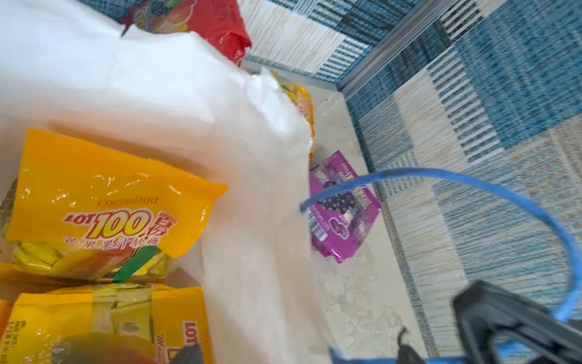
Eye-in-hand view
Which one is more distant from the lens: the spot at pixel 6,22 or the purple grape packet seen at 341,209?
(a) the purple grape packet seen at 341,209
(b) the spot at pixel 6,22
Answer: a
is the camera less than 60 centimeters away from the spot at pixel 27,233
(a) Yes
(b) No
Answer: a
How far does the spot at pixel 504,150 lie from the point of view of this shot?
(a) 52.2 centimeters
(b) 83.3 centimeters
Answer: a
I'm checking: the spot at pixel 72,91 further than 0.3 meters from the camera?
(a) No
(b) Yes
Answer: a
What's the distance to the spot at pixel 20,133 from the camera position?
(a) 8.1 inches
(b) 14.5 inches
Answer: a
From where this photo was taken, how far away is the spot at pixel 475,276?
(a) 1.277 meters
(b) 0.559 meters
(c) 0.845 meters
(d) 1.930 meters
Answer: b
